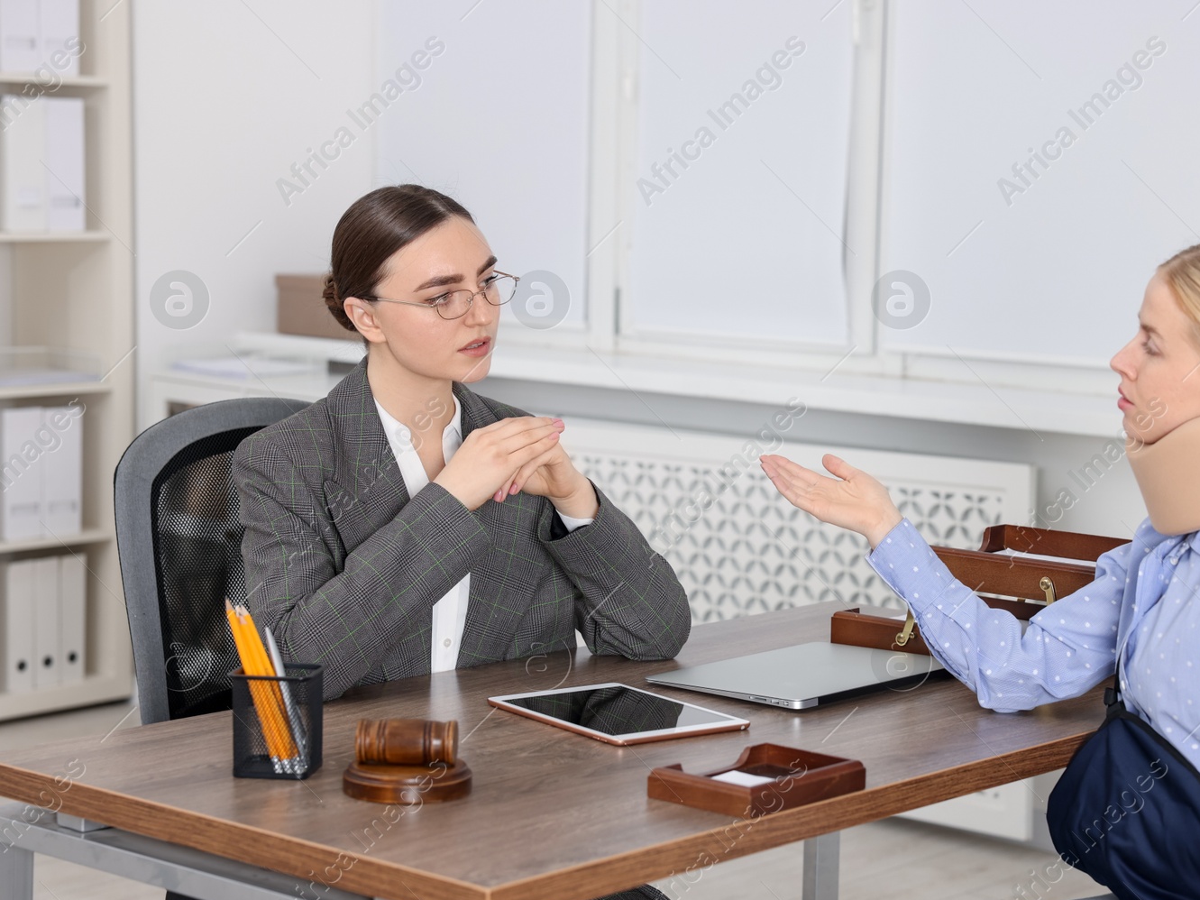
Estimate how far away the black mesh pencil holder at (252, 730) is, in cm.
369.0
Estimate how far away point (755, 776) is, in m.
3.653
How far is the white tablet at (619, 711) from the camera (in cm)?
393.0
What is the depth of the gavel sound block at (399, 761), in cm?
366.1
